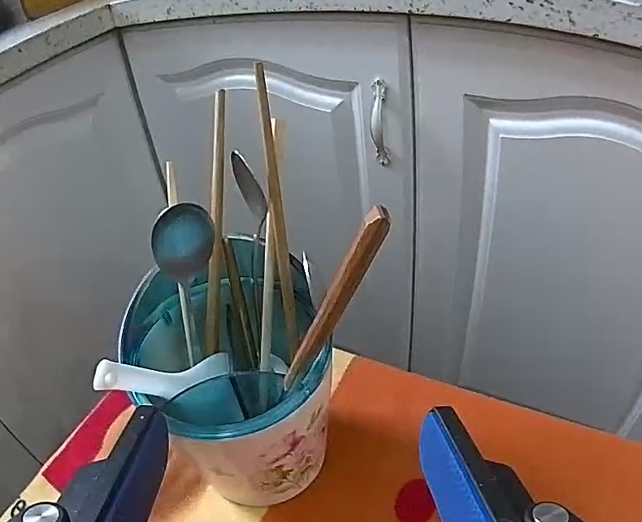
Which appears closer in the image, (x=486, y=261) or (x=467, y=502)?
(x=467, y=502)

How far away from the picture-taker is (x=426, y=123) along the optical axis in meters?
0.539

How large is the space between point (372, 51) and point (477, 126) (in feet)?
0.454

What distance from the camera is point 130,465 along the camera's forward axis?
9.2 centimetres

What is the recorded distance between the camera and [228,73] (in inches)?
24.62

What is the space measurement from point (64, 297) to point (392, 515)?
0.616m

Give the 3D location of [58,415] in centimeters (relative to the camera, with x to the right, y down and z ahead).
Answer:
(-44.0, 25.8, 73.3)

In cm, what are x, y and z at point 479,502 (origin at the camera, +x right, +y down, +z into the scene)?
(3.1, 4.5, 8.4)

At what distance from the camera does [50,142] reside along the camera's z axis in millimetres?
618

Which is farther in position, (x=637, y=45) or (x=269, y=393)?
(x=637, y=45)

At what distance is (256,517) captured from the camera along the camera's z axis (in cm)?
30.0

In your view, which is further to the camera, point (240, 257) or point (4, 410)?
point (4, 410)

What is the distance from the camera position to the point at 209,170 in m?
0.763

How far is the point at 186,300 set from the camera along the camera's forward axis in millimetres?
298

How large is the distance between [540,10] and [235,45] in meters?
0.374

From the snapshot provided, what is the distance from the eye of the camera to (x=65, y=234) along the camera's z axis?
0.681m

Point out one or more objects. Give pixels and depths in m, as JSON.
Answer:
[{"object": "teal divider insert", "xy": [217, 401], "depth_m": 0.278}, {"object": "brown wooden handle", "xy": [343, 285], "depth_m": 0.221}, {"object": "white ceramic spoon", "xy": [152, 375], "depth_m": 0.248}]

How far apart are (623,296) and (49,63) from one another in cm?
79.9
